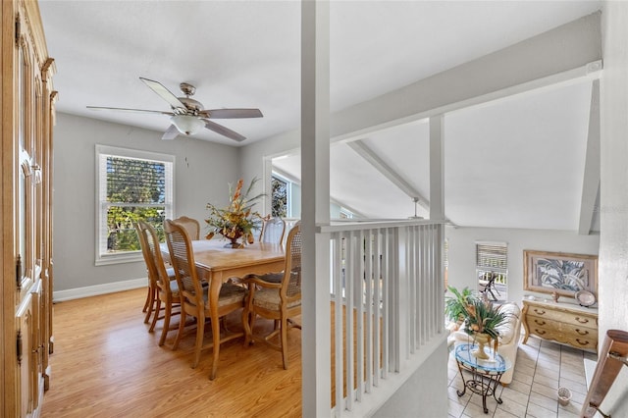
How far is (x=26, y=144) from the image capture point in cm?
113

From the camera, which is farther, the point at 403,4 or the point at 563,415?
the point at 563,415

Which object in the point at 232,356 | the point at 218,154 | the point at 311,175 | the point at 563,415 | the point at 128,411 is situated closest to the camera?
the point at 311,175

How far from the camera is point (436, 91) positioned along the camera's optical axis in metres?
2.51

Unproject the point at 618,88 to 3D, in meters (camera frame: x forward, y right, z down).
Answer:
(1.19, 1.34, -0.53)

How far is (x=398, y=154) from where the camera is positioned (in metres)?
3.88

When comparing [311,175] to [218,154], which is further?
[218,154]

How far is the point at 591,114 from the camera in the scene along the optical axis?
2297 mm

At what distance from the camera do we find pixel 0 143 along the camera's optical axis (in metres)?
0.82

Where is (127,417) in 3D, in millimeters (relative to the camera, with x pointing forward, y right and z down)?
(1510, -1038, 1158)

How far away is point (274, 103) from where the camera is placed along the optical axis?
3.17 m

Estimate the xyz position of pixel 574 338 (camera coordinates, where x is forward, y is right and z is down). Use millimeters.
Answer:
(4477, 4289, 2124)

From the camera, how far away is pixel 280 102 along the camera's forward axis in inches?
124

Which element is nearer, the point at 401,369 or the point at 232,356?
the point at 401,369

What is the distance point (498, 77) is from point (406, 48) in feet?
2.56

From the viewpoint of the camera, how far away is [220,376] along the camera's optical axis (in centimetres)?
186

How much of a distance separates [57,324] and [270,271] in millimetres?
2370

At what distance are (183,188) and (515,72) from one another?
450 cm

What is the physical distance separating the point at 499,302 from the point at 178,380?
626 centimetres

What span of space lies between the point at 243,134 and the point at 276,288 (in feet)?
9.47

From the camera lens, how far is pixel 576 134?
257 cm

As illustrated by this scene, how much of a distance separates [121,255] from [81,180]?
3.75ft

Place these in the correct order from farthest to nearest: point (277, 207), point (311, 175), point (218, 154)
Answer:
point (277, 207)
point (218, 154)
point (311, 175)
